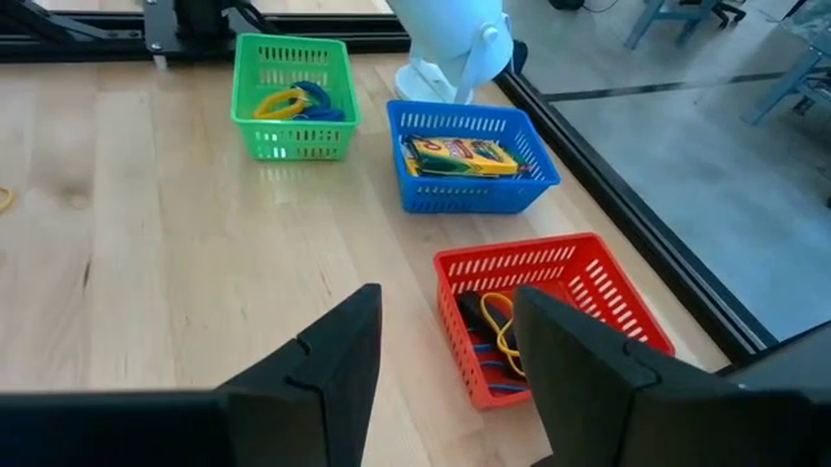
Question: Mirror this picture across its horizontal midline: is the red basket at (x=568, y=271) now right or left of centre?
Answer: Right

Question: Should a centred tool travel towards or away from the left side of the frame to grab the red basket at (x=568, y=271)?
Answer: Away from

